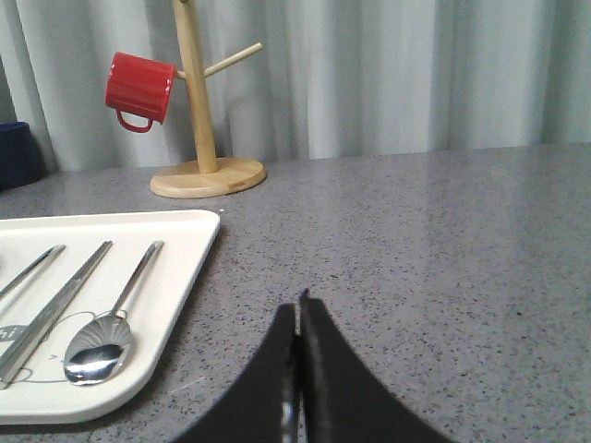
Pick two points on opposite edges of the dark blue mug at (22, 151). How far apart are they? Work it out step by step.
Actual size ≈ 8.6 cm
Opposite edges: (22, 122), (22, 185)
Size in the image = 185 − 122 = 63 px
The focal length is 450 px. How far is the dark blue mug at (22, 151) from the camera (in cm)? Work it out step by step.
Distance = focal length × actual size ÷ size in the image = 450 × 8.6 ÷ 63 = 61.4 cm
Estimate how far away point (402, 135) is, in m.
0.662
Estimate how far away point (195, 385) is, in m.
0.248
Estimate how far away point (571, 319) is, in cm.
27.8
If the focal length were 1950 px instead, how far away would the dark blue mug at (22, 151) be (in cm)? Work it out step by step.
Distance = focal length × actual size ÷ size in the image = 1950 × 8.6 ÷ 63 = 266.2 cm
